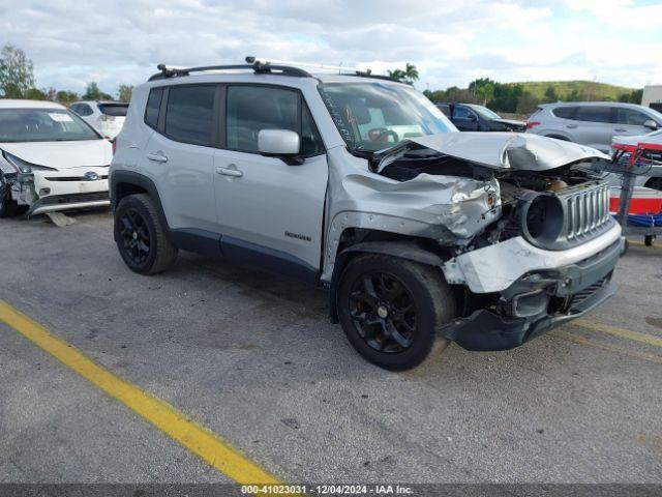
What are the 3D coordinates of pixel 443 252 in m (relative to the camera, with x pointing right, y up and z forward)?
(0.66, -0.02, 3.31)

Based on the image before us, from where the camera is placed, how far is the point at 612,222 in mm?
3977

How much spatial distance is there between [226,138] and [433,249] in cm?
204

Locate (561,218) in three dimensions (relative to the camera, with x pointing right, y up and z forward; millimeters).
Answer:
(1303, 167, 3193)

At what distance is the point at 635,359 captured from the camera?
12.2ft

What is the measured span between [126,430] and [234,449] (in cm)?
62

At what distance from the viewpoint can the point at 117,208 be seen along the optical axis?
5.64m

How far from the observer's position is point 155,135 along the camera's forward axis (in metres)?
5.12

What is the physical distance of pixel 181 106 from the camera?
4.92m

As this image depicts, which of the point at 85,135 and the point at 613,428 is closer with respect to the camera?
the point at 613,428

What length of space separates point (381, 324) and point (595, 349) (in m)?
1.54

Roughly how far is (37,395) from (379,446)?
2.05 metres

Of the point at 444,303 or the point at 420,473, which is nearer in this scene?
the point at 420,473

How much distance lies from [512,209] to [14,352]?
342 cm

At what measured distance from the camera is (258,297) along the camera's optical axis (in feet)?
16.2

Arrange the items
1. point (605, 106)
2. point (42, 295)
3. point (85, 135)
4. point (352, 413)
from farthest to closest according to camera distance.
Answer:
point (605, 106) > point (85, 135) > point (42, 295) > point (352, 413)

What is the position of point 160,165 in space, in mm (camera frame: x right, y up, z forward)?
(-1506, 737, 4992)

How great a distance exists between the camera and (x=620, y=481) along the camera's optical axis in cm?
257

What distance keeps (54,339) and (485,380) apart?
3042 mm

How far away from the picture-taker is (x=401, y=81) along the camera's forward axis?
16.5 ft

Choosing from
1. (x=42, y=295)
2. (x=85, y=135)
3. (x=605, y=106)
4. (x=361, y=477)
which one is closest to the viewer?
(x=361, y=477)

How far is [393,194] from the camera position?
3.40m
